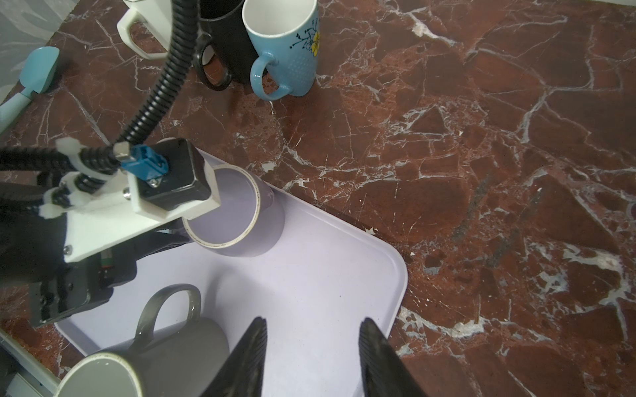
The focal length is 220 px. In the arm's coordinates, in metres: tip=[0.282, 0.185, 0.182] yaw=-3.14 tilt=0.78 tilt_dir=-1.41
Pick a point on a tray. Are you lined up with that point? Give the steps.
Tray: at (330, 277)
Where the gripper would land if lowered straight down: (330, 294)
Offset right in the picture ≈ 0.000 m
Offset up in the picture ≈ 0.017 m
Picture right, in the arm's axes = (cos(yaw), sin(yaw)) = (cos(-3.14), sin(-3.14)) = (-1.000, -0.002)
Picture up, in the arm's axes = (-sin(yaw), cos(yaw)) = (0.002, -1.000)
Move = offset right · picture right + offset up · picture up = 0.000 · (-1.000, -0.002) + 0.017 · (0.002, -1.000) = (0.000, -0.017) m
Goal = tip + move = (0.282, 0.185) + (0.000, -0.017) = (0.282, 0.168) m
Length of the move = √(0.000² + (-0.017)²) = 0.017 m
Lined up (within 0.02 m)? 0.017 < 0.02, so yes
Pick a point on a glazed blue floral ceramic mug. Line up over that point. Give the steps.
Glazed blue floral ceramic mug: at (281, 22)
Where the gripper would land if lowered straight down: (330, 294)
Offset right in the picture ≈ -0.048 m
Offset up in the picture ≈ 0.304 m
Picture right, in the arm's axes = (cos(yaw), sin(yaw)) = (cos(-3.14), sin(-3.14)) = (-1.000, -0.002)
Picture up, in the arm's axes = (-sin(yaw), cos(yaw)) = (0.002, -1.000)
Move = offset right · picture right + offset up · picture up = -0.048 · (-1.000, -0.002) + 0.304 · (0.002, -1.000) = (0.049, -0.304) m
Goal = tip + move = (0.282, 0.185) + (0.049, -0.304) = (0.331, -0.119) m
Length of the move = √(0.049² + (-0.304)²) = 0.308 m
Lined up to begin with (within 0.02 m)? 0.308 ≥ 0.02, so no
